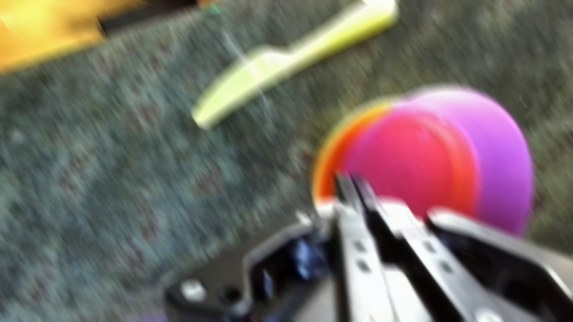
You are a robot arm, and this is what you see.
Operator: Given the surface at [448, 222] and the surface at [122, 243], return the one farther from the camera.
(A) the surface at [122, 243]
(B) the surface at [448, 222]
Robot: (A) the surface at [122, 243]
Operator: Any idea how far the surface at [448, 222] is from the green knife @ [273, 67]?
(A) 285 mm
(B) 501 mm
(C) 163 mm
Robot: (C) 163 mm
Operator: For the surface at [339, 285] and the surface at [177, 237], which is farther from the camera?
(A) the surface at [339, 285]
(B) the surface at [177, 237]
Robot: (B) the surface at [177, 237]
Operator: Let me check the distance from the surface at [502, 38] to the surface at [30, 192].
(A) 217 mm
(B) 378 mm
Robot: (B) 378 mm
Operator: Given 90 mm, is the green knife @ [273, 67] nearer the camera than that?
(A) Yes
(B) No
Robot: (B) No
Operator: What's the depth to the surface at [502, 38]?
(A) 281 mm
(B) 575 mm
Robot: (A) 281 mm
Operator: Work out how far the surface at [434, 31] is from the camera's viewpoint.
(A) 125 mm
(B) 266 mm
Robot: (B) 266 mm
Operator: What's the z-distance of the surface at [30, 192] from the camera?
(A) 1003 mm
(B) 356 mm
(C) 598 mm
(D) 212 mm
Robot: (D) 212 mm
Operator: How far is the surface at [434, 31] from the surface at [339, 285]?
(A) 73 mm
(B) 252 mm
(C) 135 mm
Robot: (B) 252 mm
